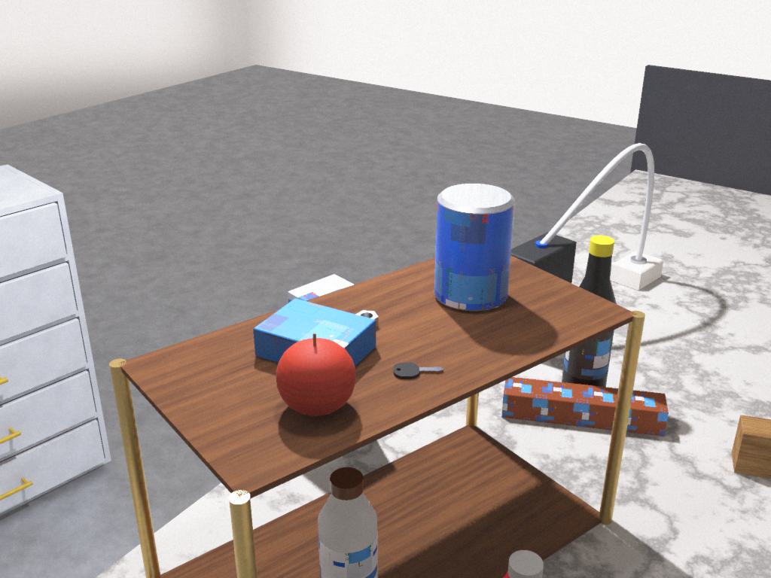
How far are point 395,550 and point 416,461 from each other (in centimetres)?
15.1

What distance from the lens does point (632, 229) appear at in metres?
1.689

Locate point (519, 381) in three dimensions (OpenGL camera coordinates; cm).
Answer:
(17.9, -12.4, -112.2)

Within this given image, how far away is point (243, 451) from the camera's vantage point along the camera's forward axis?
24.61 inches

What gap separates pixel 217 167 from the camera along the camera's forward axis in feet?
14.716

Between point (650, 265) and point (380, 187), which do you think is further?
point (380, 187)

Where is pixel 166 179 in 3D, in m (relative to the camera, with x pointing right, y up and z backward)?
(-1.126, 0.564, -4.312)

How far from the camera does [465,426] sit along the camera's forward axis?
1.084m

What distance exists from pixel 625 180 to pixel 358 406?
1442mm

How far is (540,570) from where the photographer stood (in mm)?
728

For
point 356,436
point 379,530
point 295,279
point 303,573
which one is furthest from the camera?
point 295,279

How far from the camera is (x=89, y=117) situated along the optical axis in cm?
535.6

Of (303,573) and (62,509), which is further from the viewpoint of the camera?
(62,509)

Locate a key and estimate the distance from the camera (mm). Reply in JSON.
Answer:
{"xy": [412, 370], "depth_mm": 721}

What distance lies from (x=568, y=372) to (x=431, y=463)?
9.66 inches

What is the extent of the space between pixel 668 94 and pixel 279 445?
157.3 centimetres

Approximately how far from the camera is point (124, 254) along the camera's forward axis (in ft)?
11.437

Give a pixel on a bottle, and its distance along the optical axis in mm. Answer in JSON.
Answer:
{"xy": [347, 529], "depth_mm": 749}

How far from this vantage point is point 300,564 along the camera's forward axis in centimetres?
87.0
